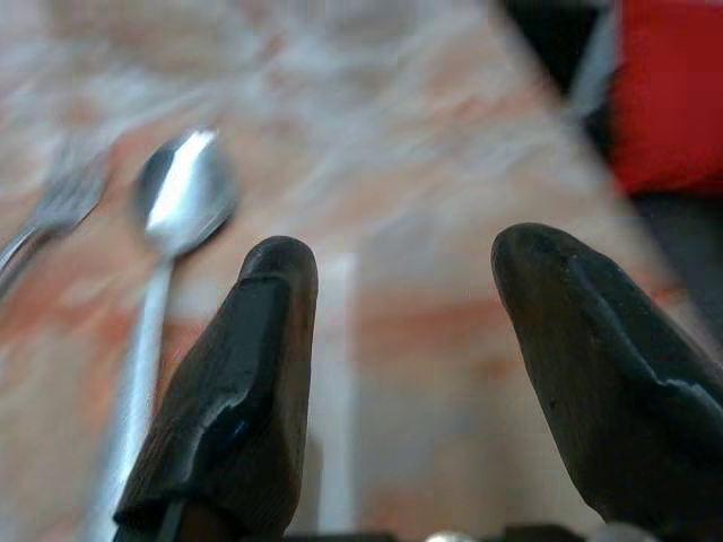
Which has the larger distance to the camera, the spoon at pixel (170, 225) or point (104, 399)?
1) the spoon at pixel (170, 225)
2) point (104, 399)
1)
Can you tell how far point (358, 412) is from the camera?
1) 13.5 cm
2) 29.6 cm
1)
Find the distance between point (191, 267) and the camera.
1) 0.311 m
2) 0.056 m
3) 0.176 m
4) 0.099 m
3)
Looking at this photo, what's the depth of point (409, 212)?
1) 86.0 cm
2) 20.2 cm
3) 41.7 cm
2)
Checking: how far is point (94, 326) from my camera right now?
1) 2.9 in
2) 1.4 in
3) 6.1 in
3)
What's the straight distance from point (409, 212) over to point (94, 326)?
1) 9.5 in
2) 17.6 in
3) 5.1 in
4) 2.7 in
3)
